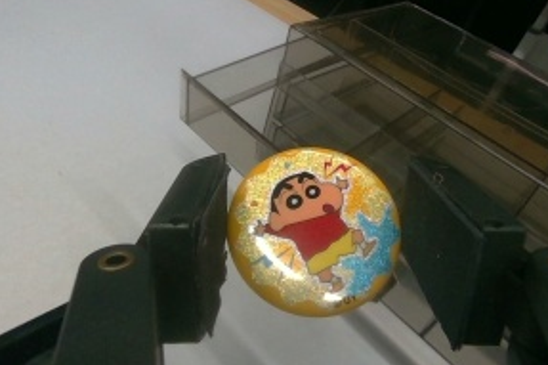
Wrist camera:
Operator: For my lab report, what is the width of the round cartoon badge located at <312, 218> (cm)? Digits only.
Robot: 3.6
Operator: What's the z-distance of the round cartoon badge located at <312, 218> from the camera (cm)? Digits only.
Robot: 8.7
